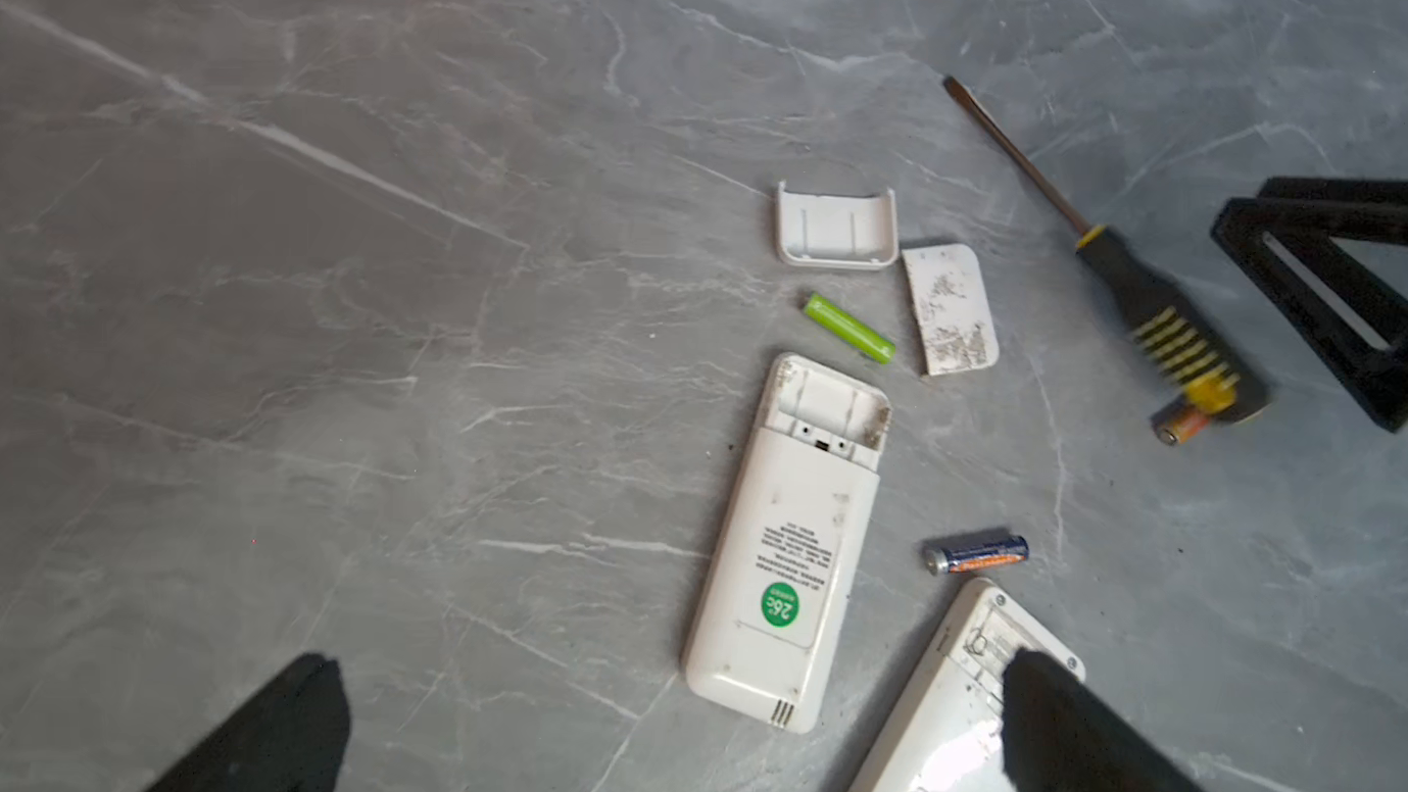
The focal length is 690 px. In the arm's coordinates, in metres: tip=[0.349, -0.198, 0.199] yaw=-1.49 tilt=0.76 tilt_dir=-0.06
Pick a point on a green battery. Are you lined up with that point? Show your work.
Green battery: at (850, 331)
Going straight down, the gripper lands at: (608, 579)
Gap right in the picture ≈ 0.102 m
Gap up in the picture ≈ 0.093 m
Picture right, in the arm's axes = (cos(yaw), sin(yaw)) = (cos(-1.49), sin(-1.49)) = (0.081, -0.997)
Picture up, in the arm's axes = (-sin(yaw), cos(yaw)) = (0.997, 0.081)
Move = gap right × picture right + gap up × picture up = 0.102 × (0.081, -0.997) + 0.093 × (0.997, 0.081) = (0.101, -0.094) m
Goal = tip + move = (0.349, -0.198) + (0.101, -0.094) = (0.450, -0.292) m
Distance to move = √(0.101² + (-0.094)²) = 0.138 m
Lined up (within 0.02 m)? 0.138 ≥ 0.02, so no
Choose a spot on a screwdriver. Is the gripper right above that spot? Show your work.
Screwdriver: at (1141, 305)
Going straight down, the gripper lands at: (608, 579)
Gap right in the picture ≈ 0.240 m
Gap up in the picture ≈ 0.107 m
Picture right, in the arm's axes = (cos(yaw), sin(yaw)) = (cos(-1.49), sin(-1.49)) = (0.081, -0.997)
Picture up, in the arm's axes = (-sin(yaw), cos(yaw)) = (0.997, 0.081)
Move = gap right × picture right + gap up × picture up = 0.240 × (0.081, -0.997) + 0.107 × (0.997, 0.081) = (0.126, -0.231) m
Goal = tip + move = (0.349, -0.198) + (0.126, -0.231) = (0.475, -0.429) m
Distance to move = √(0.126² + (-0.231)²) = 0.263 m
Lined up (within 0.02 m)? 0.263 ≥ 0.02, so no
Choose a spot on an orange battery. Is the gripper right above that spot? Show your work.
Orange battery: at (1181, 428)
Going straight down, the gripper lands at: (608, 579)
Gap right in the picture ≈ 0.258 m
Gap up in the picture ≈ 0.056 m
Picture right, in the arm's axes = (cos(yaw), sin(yaw)) = (cos(-1.49), sin(-1.49)) = (0.081, -0.997)
Picture up, in the arm's axes = (-sin(yaw), cos(yaw)) = (0.997, 0.081)
Move = gap right × picture right + gap up × picture up = 0.258 × (0.081, -0.997) + 0.056 × (0.997, 0.081) = (0.077, -0.253) m
Goal = tip + move = (0.349, -0.198) + (0.077, -0.253) = (0.426, -0.451) m
Distance to move = √(0.077² + (-0.253)²) = 0.264 m
Lined up (within 0.02 m)? 0.264 ≥ 0.02, so no
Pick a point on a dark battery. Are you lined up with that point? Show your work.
Dark battery: at (977, 550)
Going straight down, the gripper lands at: (608, 579)
Gap right in the picture ≈ 0.153 m
Gap up in the picture ≈ 0.008 m
Picture right, in the arm's axes = (cos(yaw), sin(yaw)) = (cos(-1.49), sin(-1.49)) = (0.081, -0.997)
Picture up, in the arm's axes = (-sin(yaw), cos(yaw)) = (0.997, 0.081)
Move = gap right × picture right + gap up × picture up = 0.153 × (0.081, -0.997) + 0.008 × (0.997, 0.081) = (0.020, -0.152) m
Goal = tip + move = (0.349, -0.198) + (0.020, -0.152) = (0.369, -0.350) m
Distance to move = √(0.020² + (-0.152)²) = 0.153 m
Lined up (within 0.02 m)? 0.153 ≥ 0.02, so no
